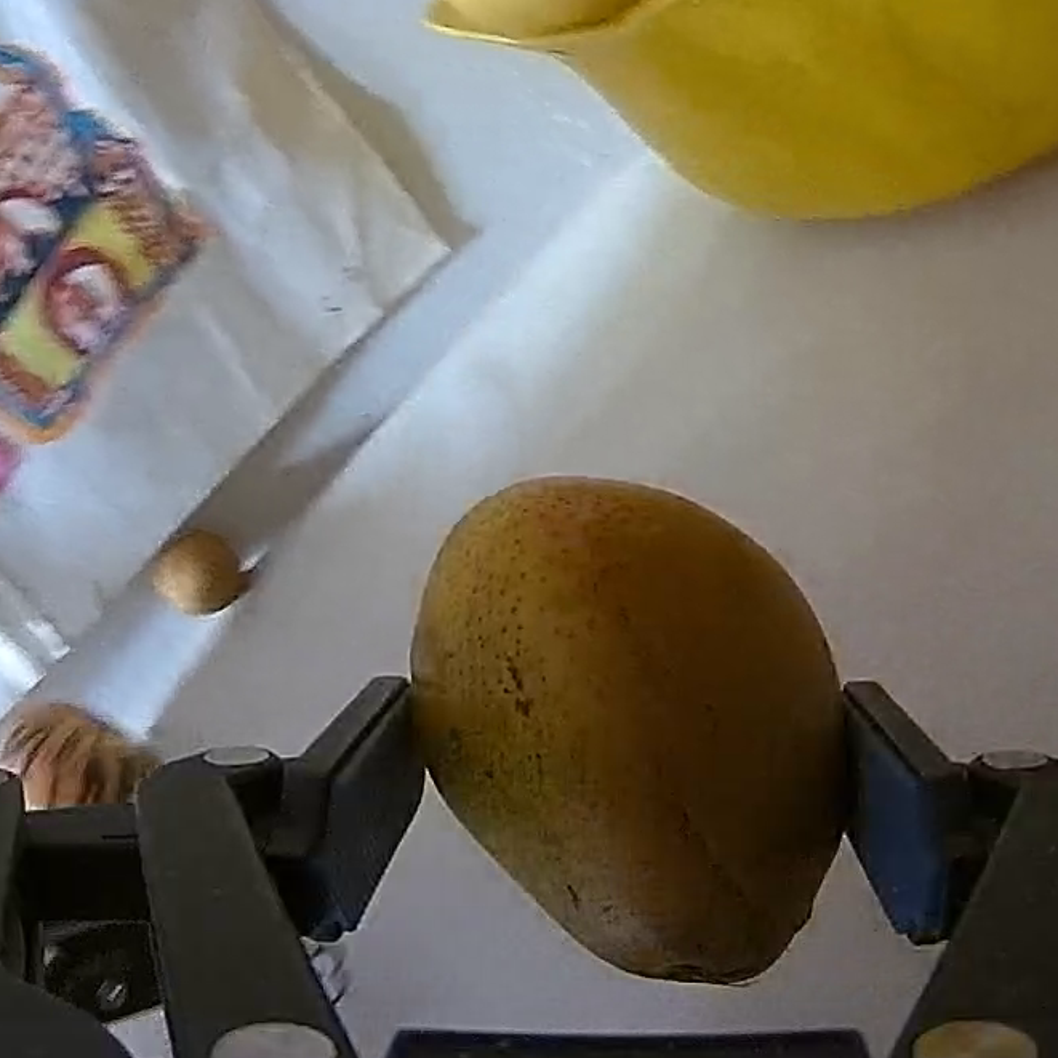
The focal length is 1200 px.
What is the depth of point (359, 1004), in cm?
22.6
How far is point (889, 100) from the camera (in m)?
0.245
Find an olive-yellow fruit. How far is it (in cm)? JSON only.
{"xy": [626, 708], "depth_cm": 11.2}
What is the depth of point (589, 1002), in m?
0.199
